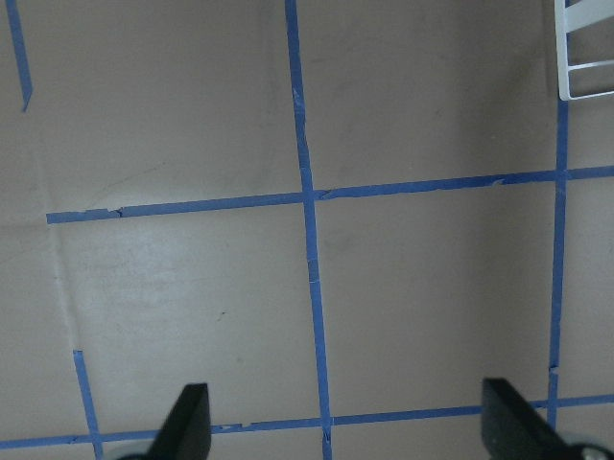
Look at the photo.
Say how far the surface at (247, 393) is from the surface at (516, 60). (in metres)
I get 0.413 meters.
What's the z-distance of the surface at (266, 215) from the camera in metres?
About 0.428 meters from the camera.
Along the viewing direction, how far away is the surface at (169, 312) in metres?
Roughly 0.447 meters.
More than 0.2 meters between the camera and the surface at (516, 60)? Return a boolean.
True
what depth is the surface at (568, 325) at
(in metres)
The depth is 0.450 meters.
